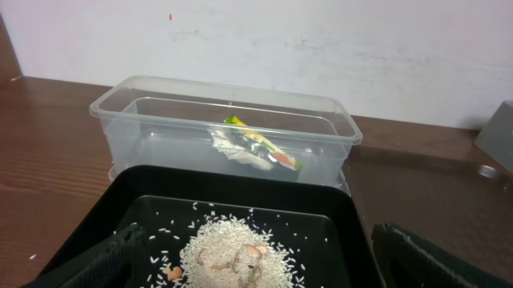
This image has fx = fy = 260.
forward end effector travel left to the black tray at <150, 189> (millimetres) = 193
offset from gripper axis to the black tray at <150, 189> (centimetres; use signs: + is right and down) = (-13.4, 11.9)
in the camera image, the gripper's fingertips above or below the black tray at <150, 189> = below
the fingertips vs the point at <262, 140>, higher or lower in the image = lower
